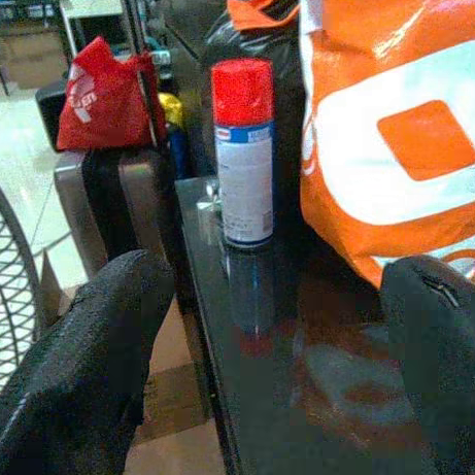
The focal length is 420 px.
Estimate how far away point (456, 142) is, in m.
0.289
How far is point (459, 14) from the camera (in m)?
0.254
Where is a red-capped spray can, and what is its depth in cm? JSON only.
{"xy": [243, 105], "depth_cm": 36.2}
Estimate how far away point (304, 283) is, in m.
0.408
